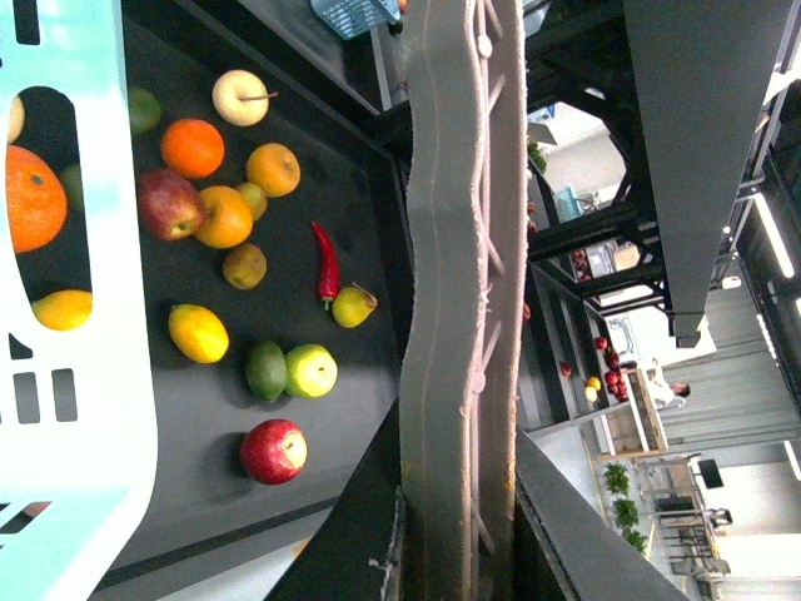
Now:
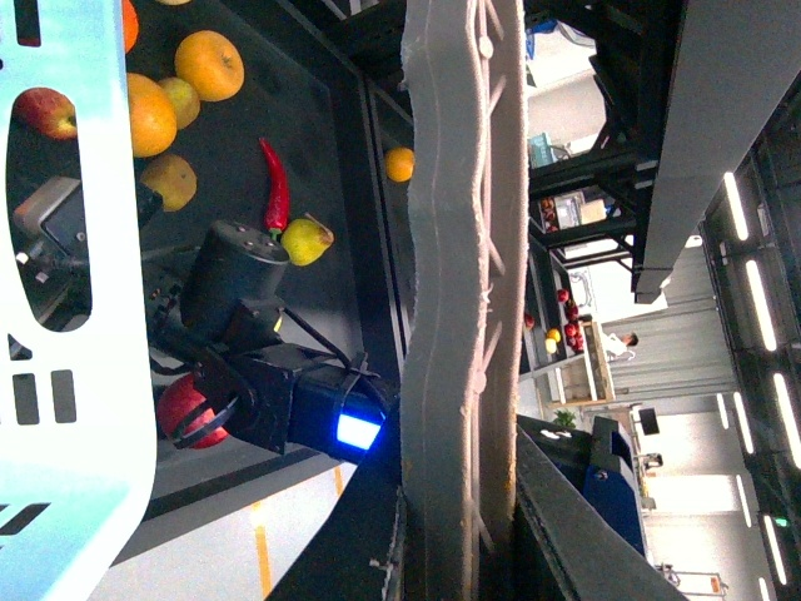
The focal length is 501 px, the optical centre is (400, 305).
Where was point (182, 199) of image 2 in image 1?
[255, 279]
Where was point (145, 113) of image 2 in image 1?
[230, 215]
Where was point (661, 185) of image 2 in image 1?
[666, 240]
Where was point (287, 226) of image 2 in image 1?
[337, 294]
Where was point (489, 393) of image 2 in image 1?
on the gripper
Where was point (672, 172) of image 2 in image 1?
[672, 228]
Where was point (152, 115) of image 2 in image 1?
[235, 216]
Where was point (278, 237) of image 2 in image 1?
[330, 304]
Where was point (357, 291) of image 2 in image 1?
[399, 348]
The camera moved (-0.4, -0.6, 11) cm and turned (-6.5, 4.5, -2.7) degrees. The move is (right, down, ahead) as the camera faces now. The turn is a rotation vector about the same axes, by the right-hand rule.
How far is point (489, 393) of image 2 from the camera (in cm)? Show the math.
In image 1: it moves with the camera, so can't triangulate
Depth ~ 7.2 cm
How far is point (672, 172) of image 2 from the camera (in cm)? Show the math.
In image 1: (672, 228)
Lens distortion: small
Corrected for the turn = (672, 228) rotated by (6.5, -4.5, 2.7) degrees = (633, 185)
Parallax in x = 633 - 672 = -39 px
Pixels from centre = 633 - 400 = 233 px
Depth = (focal length * move right - pixels from centre * move ahead) / parallax = (501 * (-0.4) - 233 * 11) / (-39) = (-200.4 - 2563) / (-39) = -2763.4 / (-39) = 70.9 cm
